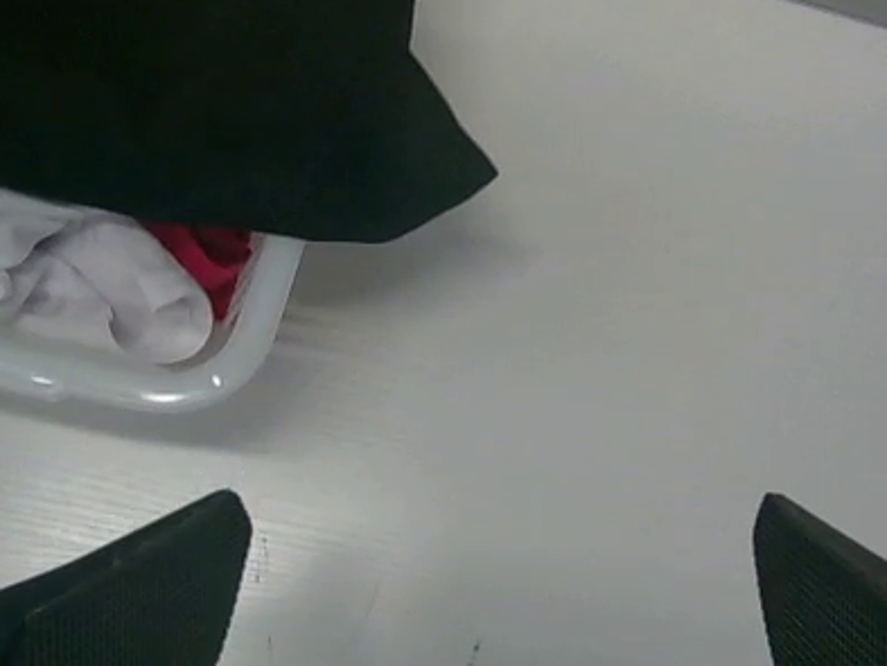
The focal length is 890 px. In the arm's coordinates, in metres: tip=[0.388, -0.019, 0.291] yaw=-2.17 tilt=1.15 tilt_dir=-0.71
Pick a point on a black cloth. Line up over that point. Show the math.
Black cloth: pixel (141, 39)
Where the gripper would land: (380, 589)
Offset right in the picture ≈ -0.105 m
Offset up in the picture ≈ 0.193 m
Picture right, in the arm's axes = (cos(yaw), sin(yaw)) = (cos(-2.17), sin(-2.17)) = (-0.564, -0.826)
Picture up, in the arm's axes = (-sin(yaw), cos(yaw)) = (0.826, -0.564)
Move = offset right × picture right + offset up × picture up = -0.105 × (-0.564, -0.826) + 0.193 × (0.826, -0.564) = (0.219, -0.022) m
Target = tip + move = (0.388, -0.019) + (0.219, -0.022) = (0.607, -0.041) m
Distance to move = √(0.219² + (-0.022)²) = 0.220 m
Lined up already (within 0.02 m)? 0.220 ≥ 0.02, so no
